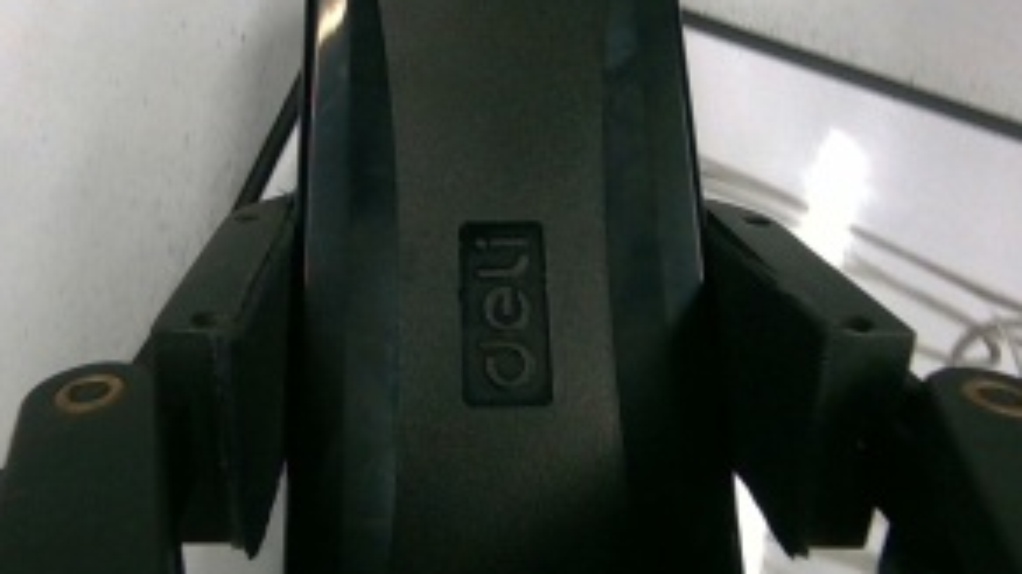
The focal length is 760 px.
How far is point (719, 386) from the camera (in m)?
0.08
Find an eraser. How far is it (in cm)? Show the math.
Position in the image: (498, 243)
Edge pixels: (301, 248), (696, 242)
Size in pixels = √((696 - 301)² + (248 - 242)²) = 395 px
True size ≈ 4.3 cm
Distance = focal length × true size / size in pixels = 760 × 4.3 / 395 = 8.3 cm
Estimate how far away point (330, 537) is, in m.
0.07
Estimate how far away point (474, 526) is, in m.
0.07
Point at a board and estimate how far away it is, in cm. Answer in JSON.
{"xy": [908, 190], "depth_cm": 12.3}
